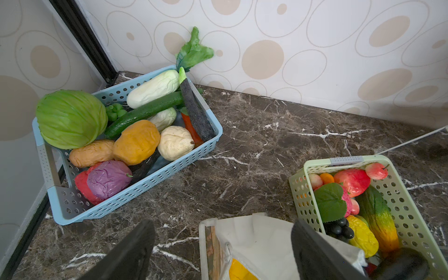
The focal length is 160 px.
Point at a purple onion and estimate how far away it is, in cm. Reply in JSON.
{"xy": [109, 178], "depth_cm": 23.7}
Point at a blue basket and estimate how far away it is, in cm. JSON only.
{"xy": [72, 208], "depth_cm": 25.4}
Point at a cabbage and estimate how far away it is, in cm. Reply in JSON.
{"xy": [70, 113], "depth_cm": 24.7}
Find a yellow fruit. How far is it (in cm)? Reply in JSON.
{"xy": [364, 240], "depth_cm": 28.4}
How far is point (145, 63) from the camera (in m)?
0.450
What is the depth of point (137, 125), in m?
0.286
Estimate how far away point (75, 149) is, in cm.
29.7
